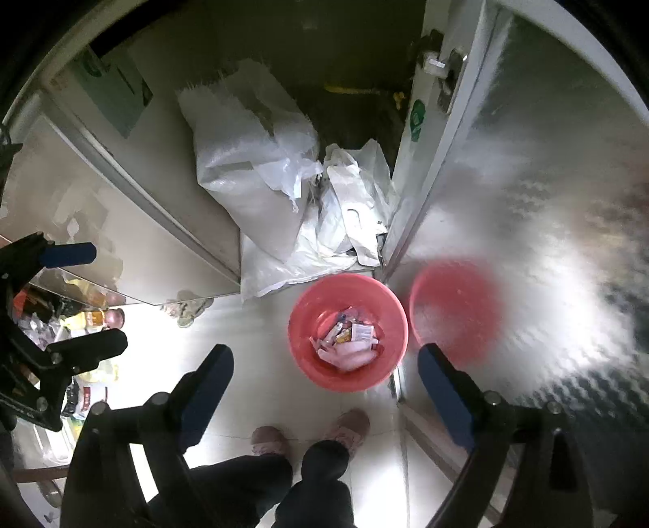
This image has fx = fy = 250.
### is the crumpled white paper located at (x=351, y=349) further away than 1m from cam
No

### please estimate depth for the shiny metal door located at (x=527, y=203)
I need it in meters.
Close to 0.106m.

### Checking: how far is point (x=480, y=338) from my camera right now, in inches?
It's roughly 7.4in from the lens.

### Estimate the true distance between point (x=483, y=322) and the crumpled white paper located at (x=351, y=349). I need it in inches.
Somewhere around 17.4in.

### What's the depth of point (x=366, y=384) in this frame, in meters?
Estimated at 0.422m.

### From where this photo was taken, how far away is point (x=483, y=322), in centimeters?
Somewhere near 18.2cm.

